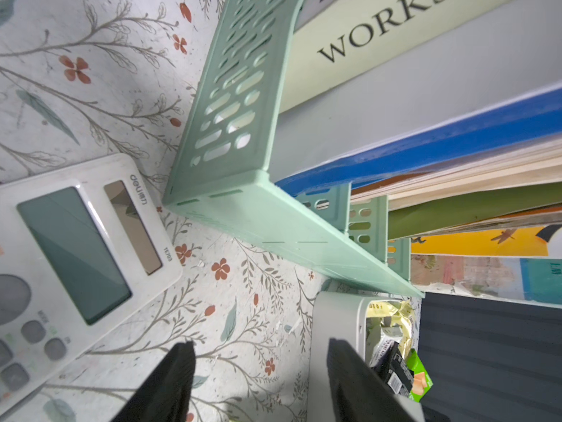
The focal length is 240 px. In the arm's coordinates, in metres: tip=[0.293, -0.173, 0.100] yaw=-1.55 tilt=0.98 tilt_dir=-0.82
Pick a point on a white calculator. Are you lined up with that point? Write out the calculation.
White calculator: at (36, 262)
Where the gripper would land if lowered vertically: (155, 313)
Offset right in the image ≈ -0.059 m
Offset up in the image ≈ 0.032 m
Image right, in the arm's axes = (cos(yaw), sin(yaw)) = (cos(-1.55), sin(-1.55)) = (0.021, -1.000)
Image up, in the arm's axes = (-sin(yaw), cos(yaw)) = (1.000, 0.021)
Move = offset right · image right + offset up · image up = -0.059 · (0.021, -1.000) + 0.032 · (1.000, 0.021) = (0.031, 0.060) m
Target = tip + move = (0.293, -0.173) + (0.031, 0.060) = (0.324, -0.113) m
Distance to move = √(0.031² + 0.060²) = 0.068 m
Lined up (within 0.02 m)? 0.068 ≥ 0.02, so no
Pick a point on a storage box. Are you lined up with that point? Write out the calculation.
Storage box: at (335, 321)
Where the gripper would land if lowered vertically: (155, 313)
Offset right in the image ≈ 0.183 m
Offset up in the image ≈ -0.037 m
Image right, in the arm's axes = (cos(yaw), sin(yaw)) = (cos(-1.55), sin(-1.55)) = (0.021, -1.000)
Image up, in the arm's axes = (-sin(yaw), cos(yaw)) = (1.000, 0.021)
Move = offset right · image right + offset up · image up = 0.183 · (0.021, -1.000) + (-0.037) · (1.000, 0.021) = (-0.033, -0.184) m
Target = tip + move = (0.293, -0.173) + (-0.033, -0.184) = (0.260, -0.357) m
Distance to move = √((-0.033)² + (-0.184)²) = 0.187 m
Lined up (within 0.02 m)? 0.187 ≥ 0.02, so no
